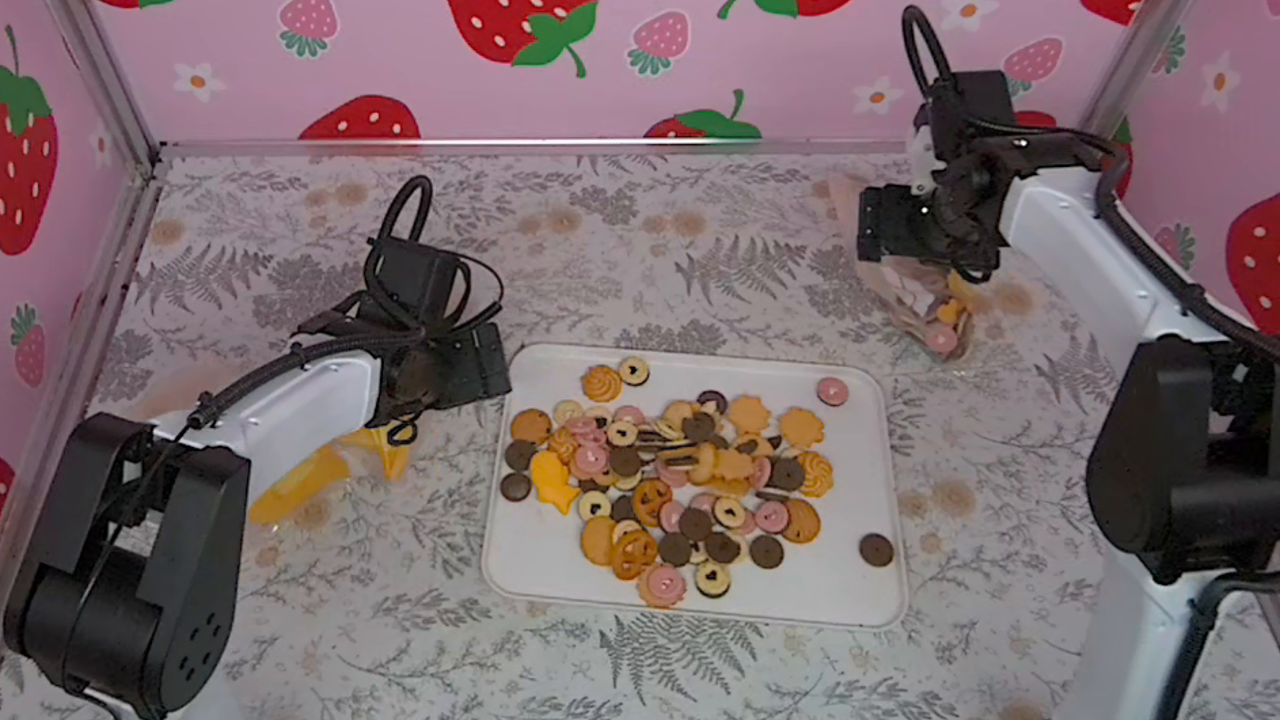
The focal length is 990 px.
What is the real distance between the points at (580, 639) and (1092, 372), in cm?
60.3
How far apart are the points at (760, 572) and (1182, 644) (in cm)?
37.2
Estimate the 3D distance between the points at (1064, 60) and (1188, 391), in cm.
77.2
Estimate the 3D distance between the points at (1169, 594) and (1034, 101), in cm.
79.4
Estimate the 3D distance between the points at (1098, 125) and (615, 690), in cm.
89.7
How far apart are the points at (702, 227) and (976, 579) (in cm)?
46.9
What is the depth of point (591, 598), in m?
0.885
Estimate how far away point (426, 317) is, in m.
0.782
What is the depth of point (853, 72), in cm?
119.8
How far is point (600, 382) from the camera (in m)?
1.012
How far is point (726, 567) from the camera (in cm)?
89.1
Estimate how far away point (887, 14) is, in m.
1.132
